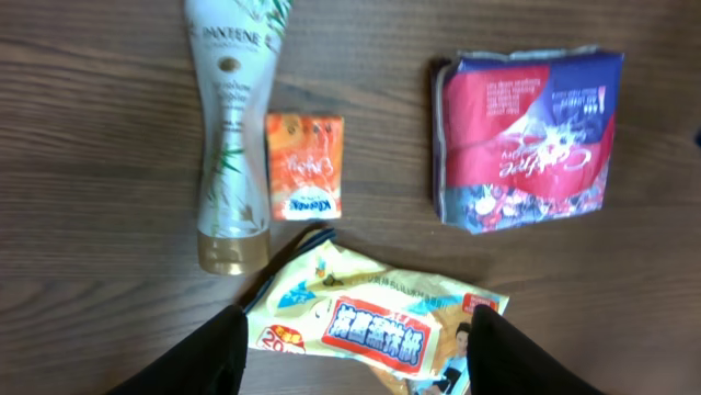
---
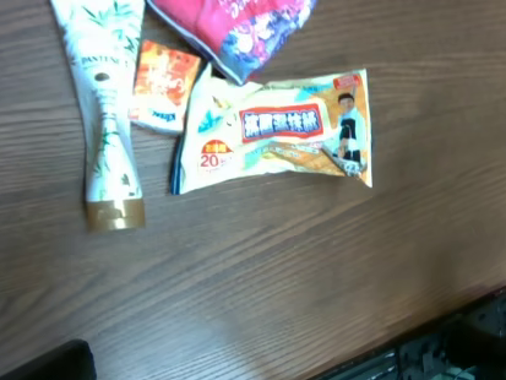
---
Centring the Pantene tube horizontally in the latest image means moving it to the right.
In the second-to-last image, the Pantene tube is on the left.
